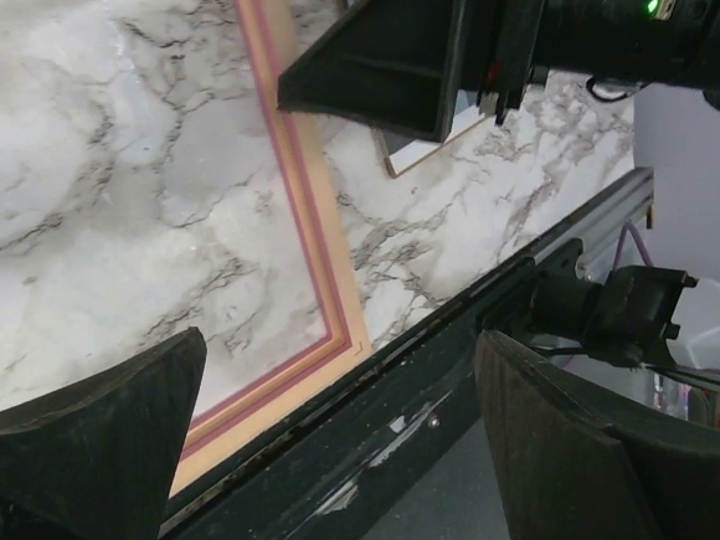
> camera distance: the point at column 667, row 337 less than the point at column 271, row 287? Write 1 for yes and 0 for no.
0
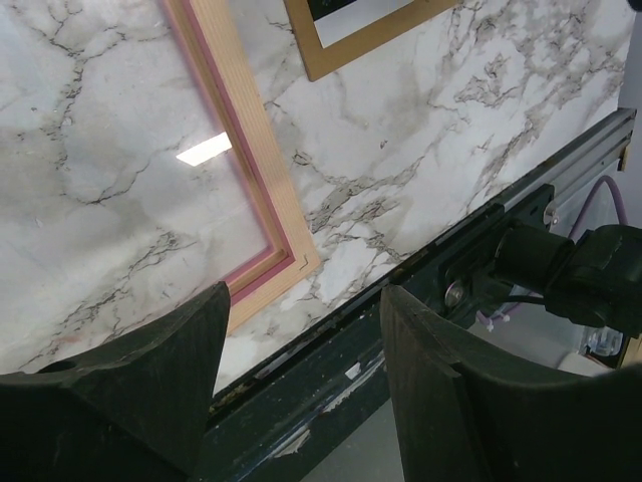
> camera distance: the point at column 368, row 169 less than the point at column 314, row 413? Write 1 for yes and 0 for no.
1
